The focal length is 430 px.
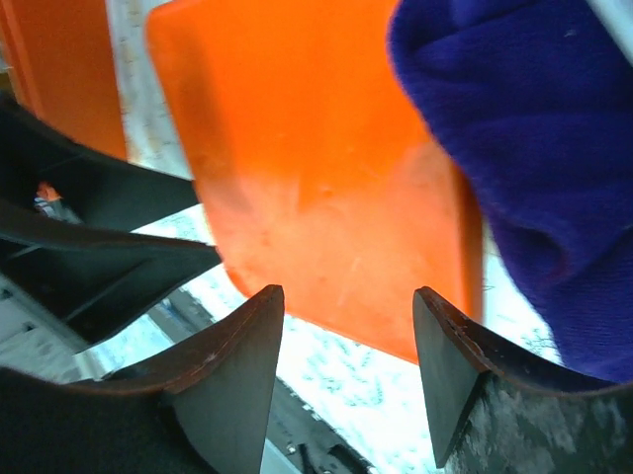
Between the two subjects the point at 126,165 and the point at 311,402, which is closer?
the point at 126,165

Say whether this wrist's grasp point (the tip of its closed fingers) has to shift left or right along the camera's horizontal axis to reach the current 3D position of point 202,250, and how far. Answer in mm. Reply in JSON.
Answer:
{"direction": "left", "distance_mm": 70}

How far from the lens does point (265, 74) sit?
20.0 centimetres

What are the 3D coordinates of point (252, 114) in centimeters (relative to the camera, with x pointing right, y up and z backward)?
(-3.1, 6.1, -21.7)

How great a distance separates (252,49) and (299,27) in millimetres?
32

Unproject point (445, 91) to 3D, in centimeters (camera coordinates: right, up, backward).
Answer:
(3.6, 4.1, -11.8)

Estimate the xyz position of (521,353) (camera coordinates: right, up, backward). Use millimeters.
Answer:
(42, -24, -84)

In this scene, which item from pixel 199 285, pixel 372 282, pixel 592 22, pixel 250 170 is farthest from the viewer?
pixel 199 285

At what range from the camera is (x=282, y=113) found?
0.669 feet

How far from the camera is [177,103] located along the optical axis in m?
0.253

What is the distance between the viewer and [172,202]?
0.288 m

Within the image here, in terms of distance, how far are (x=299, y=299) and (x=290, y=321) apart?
40 mm

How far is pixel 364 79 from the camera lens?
0.538 feet

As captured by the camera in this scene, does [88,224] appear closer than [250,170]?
No

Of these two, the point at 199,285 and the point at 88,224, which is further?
the point at 199,285

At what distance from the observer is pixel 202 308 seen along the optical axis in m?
0.396

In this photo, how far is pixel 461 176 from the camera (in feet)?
0.500

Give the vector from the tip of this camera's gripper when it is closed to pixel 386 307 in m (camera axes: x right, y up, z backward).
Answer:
(0.024, -0.016, -0.066)

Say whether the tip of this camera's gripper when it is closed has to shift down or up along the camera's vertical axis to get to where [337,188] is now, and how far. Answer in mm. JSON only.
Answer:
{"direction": "up", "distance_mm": 43}

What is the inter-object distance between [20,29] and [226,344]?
240mm

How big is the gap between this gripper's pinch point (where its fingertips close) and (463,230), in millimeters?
53

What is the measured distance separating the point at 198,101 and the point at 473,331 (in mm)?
200

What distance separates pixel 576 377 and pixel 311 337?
234 millimetres

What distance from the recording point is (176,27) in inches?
8.80

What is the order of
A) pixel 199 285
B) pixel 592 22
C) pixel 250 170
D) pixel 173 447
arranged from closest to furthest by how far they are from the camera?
pixel 173 447, pixel 592 22, pixel 250 170, pixel 199 285

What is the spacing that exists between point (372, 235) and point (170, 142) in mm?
170

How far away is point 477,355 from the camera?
8.2 cm
